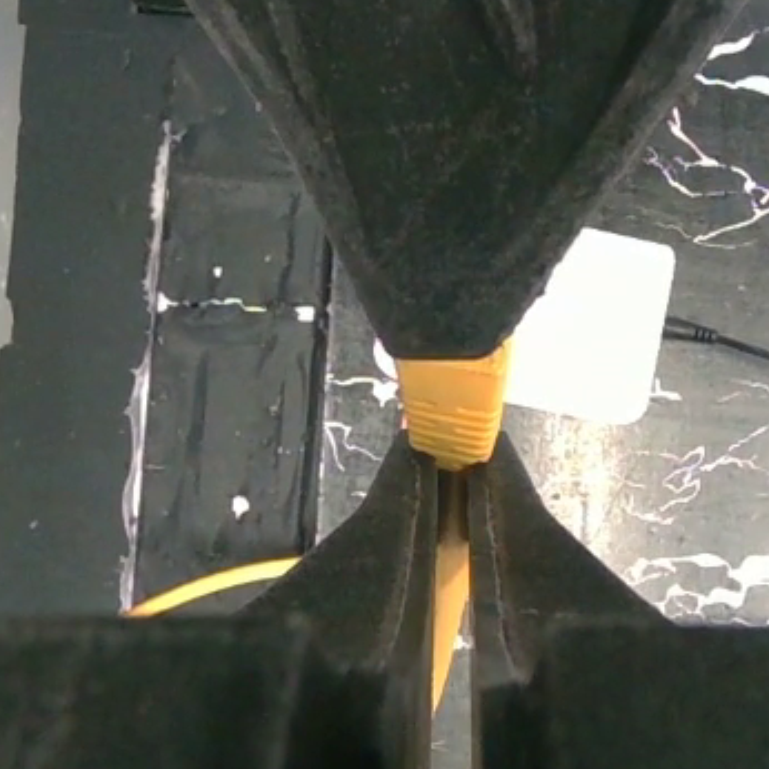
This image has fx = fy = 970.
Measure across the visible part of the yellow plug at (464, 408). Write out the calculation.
Real size ~ 1.3 cm
Edges: (406, 417), (503, 402)
Apparent size = sqrt((503 - 406)**2 + (417 - 402)**2) = 98 px
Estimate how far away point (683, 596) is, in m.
0.38
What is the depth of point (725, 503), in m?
0.38
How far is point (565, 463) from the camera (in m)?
0.38
